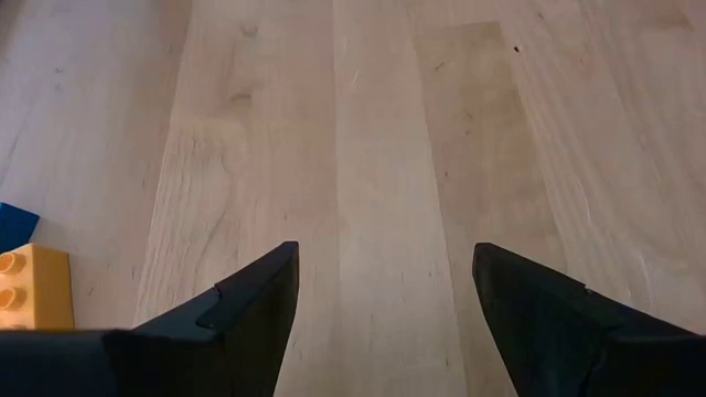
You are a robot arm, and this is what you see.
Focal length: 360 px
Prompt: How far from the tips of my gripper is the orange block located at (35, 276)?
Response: approx 0.153 meters

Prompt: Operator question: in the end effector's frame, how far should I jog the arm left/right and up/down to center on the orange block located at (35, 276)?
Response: left: 0.147 meters, down: 0.026 meters

